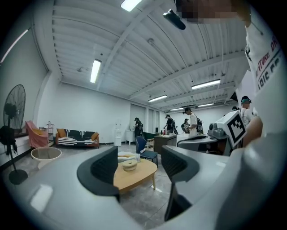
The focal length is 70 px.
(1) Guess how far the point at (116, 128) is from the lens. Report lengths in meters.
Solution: 3.28 m.
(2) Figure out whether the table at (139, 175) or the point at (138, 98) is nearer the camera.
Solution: The table at (139, 175).
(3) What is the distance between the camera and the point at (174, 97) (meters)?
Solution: 4.08 m.
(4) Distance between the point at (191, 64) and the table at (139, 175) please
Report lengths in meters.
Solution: 2.99 m.
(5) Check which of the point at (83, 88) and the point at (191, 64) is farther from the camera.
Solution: The point at (83, 88).
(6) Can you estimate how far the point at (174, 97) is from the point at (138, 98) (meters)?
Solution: 2.43 m.
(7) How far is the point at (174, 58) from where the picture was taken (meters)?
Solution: 1.52 m.
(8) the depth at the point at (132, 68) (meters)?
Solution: 2.02 m.
